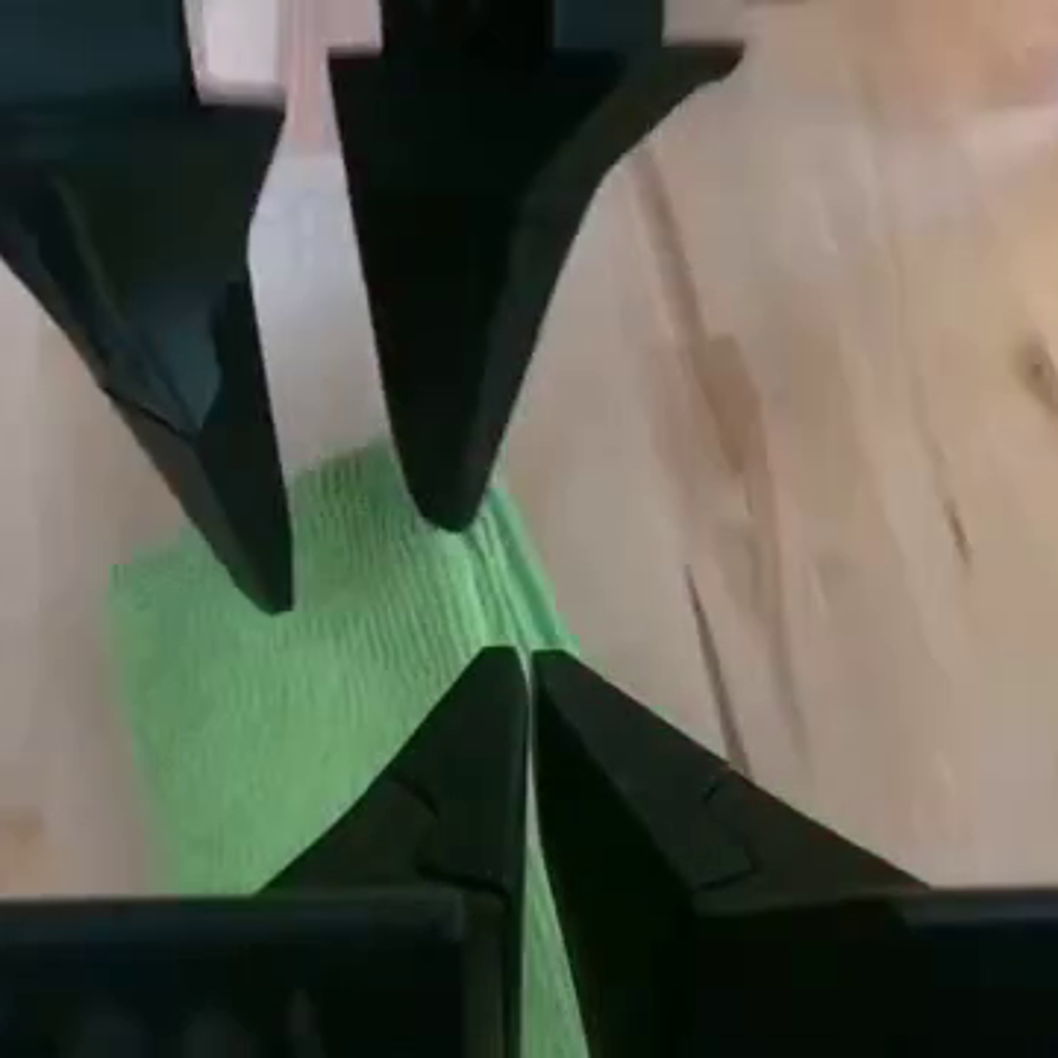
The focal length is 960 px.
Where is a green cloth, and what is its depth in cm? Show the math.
Pixel: (274, 703)
Edge pixels: (136, 755), (531, 558)
Size in the image = √((531 - 136)² + (755 - 558)²) = 441 px
Real size ≈ 8.5 cm
Distance = focal length · real size / size in the image = 960 · 8.5 / 441 = 18.5 cm
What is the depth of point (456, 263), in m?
0.138
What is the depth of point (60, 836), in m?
0.180
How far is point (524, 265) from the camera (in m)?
0.132
